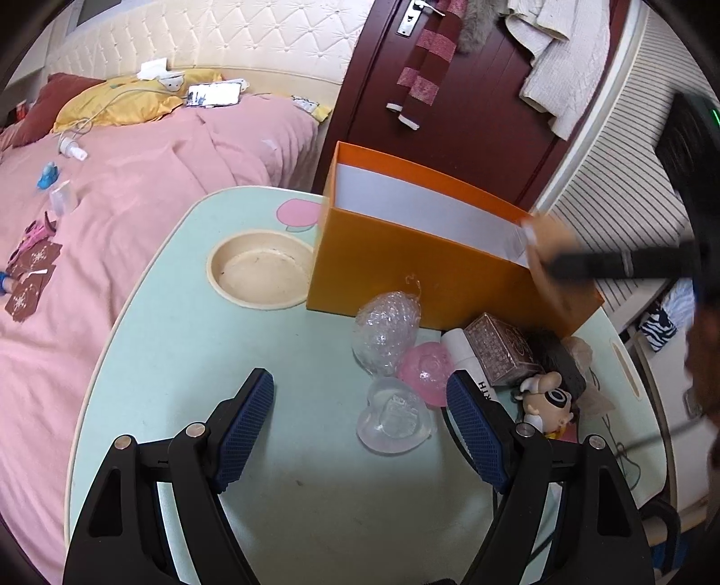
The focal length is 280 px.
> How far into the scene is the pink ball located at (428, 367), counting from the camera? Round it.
Approximately 14 centimetres.
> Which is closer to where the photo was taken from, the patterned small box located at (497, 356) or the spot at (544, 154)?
The patterned small box located at (497, 356).
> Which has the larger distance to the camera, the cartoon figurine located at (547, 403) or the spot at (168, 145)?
The spot at (168, 145).
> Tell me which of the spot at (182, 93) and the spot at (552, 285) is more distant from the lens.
The spot at (182, 93).
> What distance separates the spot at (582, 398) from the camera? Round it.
Approximately 18 centimetres.
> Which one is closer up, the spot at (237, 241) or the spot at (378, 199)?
The spot at (237, 241).
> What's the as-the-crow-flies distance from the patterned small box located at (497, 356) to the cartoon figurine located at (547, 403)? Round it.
Approximately 5 centimetres.
